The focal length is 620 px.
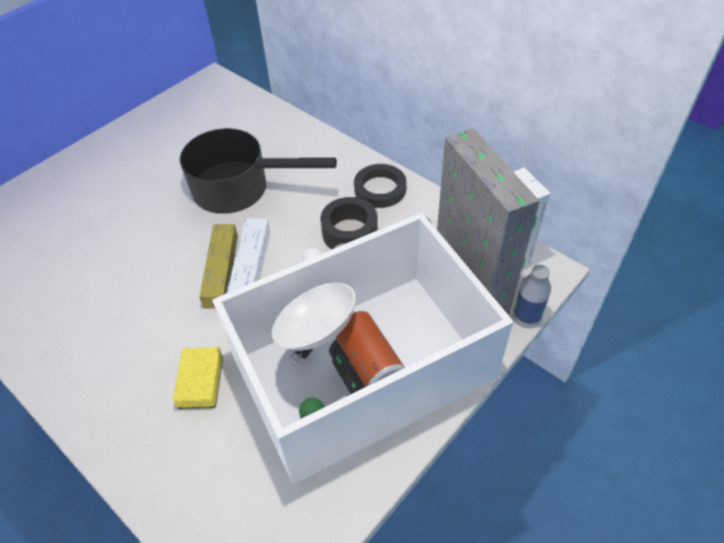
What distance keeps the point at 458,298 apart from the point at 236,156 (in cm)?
64.9

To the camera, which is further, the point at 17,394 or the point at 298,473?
the point at 17,394

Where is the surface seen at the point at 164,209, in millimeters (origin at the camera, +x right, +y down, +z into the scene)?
(-423, -132, 1339)

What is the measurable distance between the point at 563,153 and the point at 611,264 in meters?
0.29

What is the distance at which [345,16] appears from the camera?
4.962 feet

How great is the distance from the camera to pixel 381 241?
1060mm

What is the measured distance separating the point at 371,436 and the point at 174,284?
503mm

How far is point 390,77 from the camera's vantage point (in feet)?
5.04

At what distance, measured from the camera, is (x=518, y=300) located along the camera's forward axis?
3.575 ft

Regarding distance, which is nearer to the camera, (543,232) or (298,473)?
(298,473)

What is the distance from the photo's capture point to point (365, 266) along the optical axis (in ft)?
3.57

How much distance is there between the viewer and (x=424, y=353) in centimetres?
109.2

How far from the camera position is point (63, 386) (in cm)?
107.6

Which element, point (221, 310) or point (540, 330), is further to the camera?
point (540, 330)

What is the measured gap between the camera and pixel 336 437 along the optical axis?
2.986ft

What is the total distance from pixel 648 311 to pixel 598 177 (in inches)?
33.79

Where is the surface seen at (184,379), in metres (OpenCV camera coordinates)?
(-0.295, 0.180, 1.040)

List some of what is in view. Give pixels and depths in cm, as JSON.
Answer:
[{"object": "bowl", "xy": [315, 317], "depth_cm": 100.5}, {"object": "sponge", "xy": [198, 378], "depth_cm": 104.1}, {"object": "can", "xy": [368, 348], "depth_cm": 93.2}, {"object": "box", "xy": [250, 253], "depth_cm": 120.1}]
